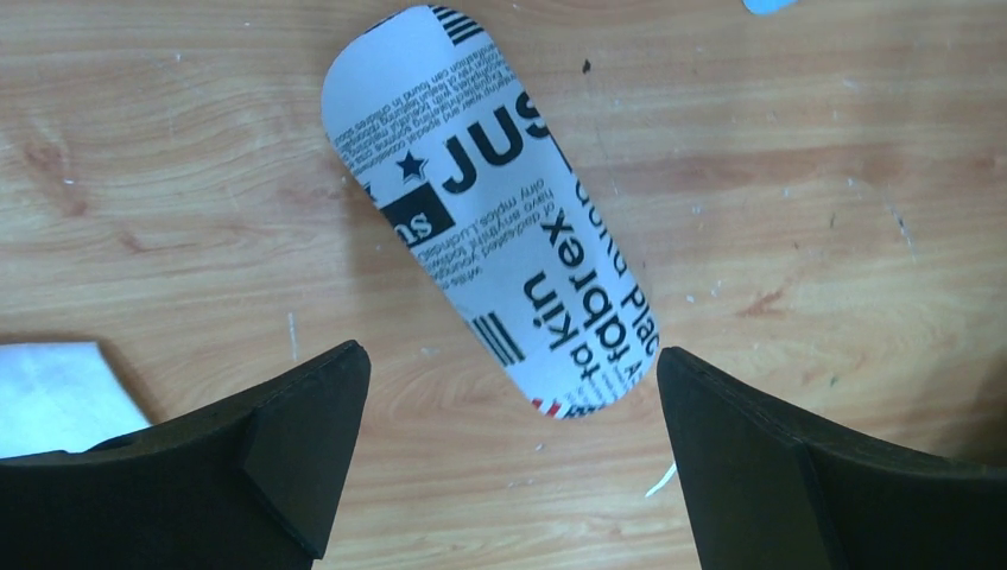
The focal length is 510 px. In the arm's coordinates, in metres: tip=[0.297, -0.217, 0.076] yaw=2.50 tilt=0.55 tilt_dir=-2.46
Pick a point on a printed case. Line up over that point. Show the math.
Printed case: pixel (493, 208)
Where the gripper would land: (499, 317)
Error right in the picture ≈ -0.002 m
Error up in the picture ≈ 0.037 m
Picture right, in the arm's axes = (cos(yaw), sin(yaw)) = (cos(2.50), sin(2.50)) = (-0.801, 0.598)
Picture up, in the arm's axes = (-sin(yaw), cos(yaw)) = (-0.598, -0.801)
Move = error right * picture right + error up * picture up = -0.002 * (-0.801, 0.598) + 0.037 * (-0.598, -0.801) = (-0.021, -0.031) m
New position = tip + move = (0.297, -0.217) + (-0.021, -0.031) = (0.276, -0.248) m
Distance to move = sqrt((-0.021)^2 + (-0.031)^2) = 0.037 m
Already lined up (within 0.02 m)? 0.037 >= 0.02, so no
